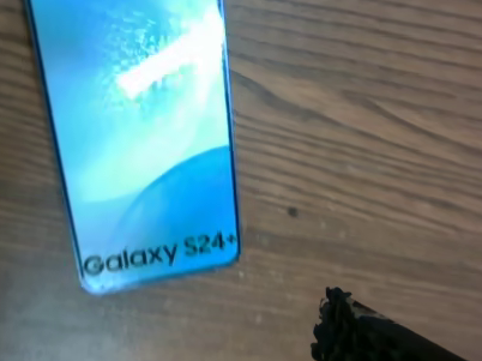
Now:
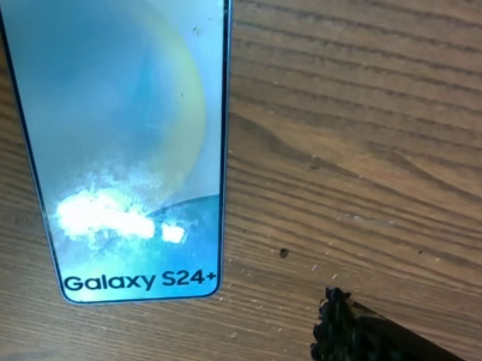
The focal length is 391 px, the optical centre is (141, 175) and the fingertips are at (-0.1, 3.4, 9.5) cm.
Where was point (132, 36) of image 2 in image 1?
out of view
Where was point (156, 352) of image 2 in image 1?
[181, 354]
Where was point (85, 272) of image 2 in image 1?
[106, 250]
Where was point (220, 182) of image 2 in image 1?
[228, 132]
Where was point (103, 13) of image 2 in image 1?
out of view
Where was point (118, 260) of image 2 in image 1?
[138, 231]
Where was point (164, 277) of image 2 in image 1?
[186, 245]
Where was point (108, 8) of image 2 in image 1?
out of view
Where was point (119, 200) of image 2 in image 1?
[134, 160]
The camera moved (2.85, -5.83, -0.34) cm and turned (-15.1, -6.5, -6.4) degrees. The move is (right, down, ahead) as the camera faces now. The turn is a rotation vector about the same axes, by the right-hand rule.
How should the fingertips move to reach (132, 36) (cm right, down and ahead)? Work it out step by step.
In image 1: out of view, so can't triangulate
Estimated depth ≈ 12.8 cm
Right of the camera = (x − centre x) × depth / focal length = (132 − 141) × 12.8 / 391 = -0.3 cm
Down from the camera = (y − centre y) × depth / focal length = (36 − 175) × 12.8 / 391 = -4.6 cm
Offset = (right, down, depth) − fingertips = (-0.3, -4.6, 12.8) − (-0.1, 3.4, 9.5) = (-0.2, -8.0, 3.3) cm
Would the fingertips close on that exact spot? no
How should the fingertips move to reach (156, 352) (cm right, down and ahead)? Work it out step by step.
In image 1: (181, 354)
Lens distortion: small
Without the rotation = (181, 354) rotated by (15.1, 6.5, 6.4) degrees = (208, 248)
Disparity in y = 248 − 352 = -104 px
Pixels from centre = 248 − 175 = 73 px
Depth = (focal length × move down − pixels from centre × move ahead) / disparity = (391 × (-5.83) − 73 × (-0.34)) / (-104) = (-2279.53 − (-24.82)) / (-104) = -2254.71 / (-104) = 21.7 cm
Right of the camera = (x − centre x) × depth / focal length = (156 − 141) × 21.7 / 391 = 0.8 cm
Down from the camera = (y − centre y) × depth / focal length = (352 − 175) × 21.7 / 391 = 9.8 cm
Offset = (right, down, depth) − fingertips = (0.8, 9.8, 21.7) − (-0.1, 3.4, 9.5) = (0.9, 6.4, 12.2) cm
Would the fingertips close on that exact spot? no
